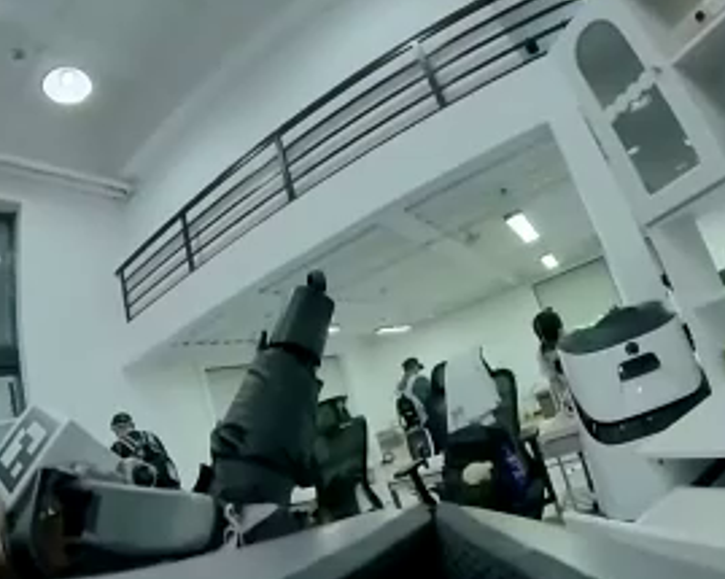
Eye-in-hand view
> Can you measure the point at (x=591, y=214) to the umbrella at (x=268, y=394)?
Around 238.0 centimetres.
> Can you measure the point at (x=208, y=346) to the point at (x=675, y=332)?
Around 508.6 centimetres.
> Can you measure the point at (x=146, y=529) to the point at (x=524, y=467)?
Around 187.6 centimetres.
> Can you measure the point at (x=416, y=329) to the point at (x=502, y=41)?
Around 370.4 centimetres.
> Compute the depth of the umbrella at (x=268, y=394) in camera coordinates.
Around 24.7 centimetres.
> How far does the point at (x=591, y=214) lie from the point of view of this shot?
Around 211.8 centimetres.
